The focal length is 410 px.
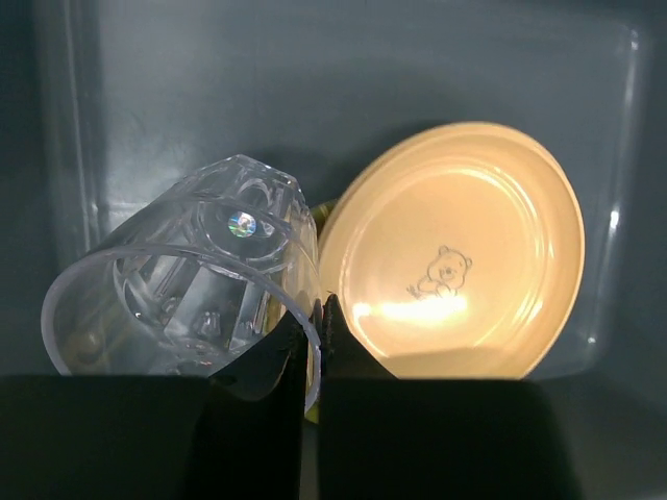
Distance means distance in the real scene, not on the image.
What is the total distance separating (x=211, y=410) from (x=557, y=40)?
39.5 centimetres

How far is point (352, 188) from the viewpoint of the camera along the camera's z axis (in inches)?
8.98

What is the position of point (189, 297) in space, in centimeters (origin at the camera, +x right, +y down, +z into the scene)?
(-5.4, 1.6, 15.2)

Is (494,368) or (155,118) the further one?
(494,368)

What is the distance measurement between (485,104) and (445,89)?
0.037m

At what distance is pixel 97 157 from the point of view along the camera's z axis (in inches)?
9.82

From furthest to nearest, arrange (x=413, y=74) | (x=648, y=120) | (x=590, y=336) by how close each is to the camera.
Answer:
(x=590, y=336) → (x=648, y=120) → (x=413, y=74)

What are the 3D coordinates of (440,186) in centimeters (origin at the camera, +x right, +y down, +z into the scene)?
(6.7, -4.2, 25.8)

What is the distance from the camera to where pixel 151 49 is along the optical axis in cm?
24.8

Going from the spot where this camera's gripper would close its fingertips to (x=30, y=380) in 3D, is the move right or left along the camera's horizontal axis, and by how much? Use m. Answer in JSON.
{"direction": "left", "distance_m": 0.020}

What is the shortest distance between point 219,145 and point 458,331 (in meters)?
0.213

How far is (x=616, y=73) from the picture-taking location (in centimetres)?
34.7

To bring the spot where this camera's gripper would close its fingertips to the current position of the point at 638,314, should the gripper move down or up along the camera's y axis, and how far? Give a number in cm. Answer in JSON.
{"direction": "down", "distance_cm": 3.6}

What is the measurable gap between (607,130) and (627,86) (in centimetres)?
3.8

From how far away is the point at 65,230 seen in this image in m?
0.245

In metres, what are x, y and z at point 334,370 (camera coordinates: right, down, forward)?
(0.000, 0.023, 0.080)

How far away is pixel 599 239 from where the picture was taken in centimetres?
37.4

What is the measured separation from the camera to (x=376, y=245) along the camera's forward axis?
0.259 metres

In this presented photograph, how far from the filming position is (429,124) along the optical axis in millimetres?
309

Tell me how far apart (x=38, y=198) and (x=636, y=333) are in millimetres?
459

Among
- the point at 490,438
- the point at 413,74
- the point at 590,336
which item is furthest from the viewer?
the point at 590,336

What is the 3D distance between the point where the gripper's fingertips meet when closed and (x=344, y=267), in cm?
10.3

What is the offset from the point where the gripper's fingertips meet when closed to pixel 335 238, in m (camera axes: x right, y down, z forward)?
(0.007, -0.026, 0.084)

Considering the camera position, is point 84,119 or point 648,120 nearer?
point 84,119

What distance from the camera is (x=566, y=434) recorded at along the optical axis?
30.4cm

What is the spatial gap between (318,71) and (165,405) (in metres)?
0.282

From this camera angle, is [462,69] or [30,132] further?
[462,69]
